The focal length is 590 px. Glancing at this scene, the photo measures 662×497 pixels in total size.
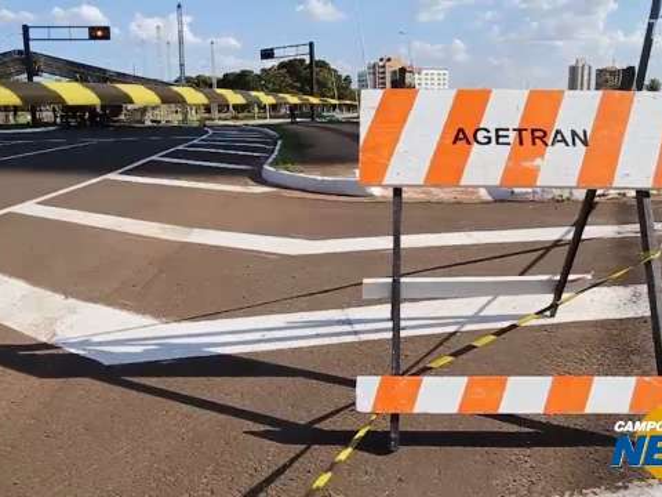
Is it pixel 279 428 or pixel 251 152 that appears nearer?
pixel 279 428

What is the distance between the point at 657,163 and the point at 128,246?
19.1 feet

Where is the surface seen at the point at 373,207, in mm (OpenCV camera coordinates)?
(659, -640, 9217)

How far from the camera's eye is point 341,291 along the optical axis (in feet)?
17.4

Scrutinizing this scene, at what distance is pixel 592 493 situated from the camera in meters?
2.56

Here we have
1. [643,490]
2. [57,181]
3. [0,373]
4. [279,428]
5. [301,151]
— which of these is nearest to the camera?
[643,490]

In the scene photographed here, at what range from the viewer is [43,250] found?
6.87m

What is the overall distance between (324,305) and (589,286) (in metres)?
2.16

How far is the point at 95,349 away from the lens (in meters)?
4.14

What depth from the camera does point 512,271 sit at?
5.81 metres

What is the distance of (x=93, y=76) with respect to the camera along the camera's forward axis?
73.2 m

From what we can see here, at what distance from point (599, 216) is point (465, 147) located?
19.4ft

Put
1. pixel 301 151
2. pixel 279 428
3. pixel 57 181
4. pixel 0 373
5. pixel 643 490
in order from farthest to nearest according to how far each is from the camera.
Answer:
pixel 301 151, pixel 57 181, pixel 0 373, pixel 279 428, pixel 643 490

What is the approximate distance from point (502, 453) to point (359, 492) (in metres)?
0.77

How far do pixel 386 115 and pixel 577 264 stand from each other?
3.82 meters

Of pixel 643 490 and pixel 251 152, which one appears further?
pixel 251 152

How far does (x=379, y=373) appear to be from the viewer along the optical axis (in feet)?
12.2

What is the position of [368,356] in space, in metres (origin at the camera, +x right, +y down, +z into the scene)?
(0.25, 0.73, 3.95)

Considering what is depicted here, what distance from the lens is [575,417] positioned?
10.4 feet

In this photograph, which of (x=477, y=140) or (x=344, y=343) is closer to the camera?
(x=477, y=140)

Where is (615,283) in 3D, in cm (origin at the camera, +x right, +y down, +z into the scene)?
(252, 31, 523)

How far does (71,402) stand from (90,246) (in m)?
4.01

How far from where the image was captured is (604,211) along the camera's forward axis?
8.29m
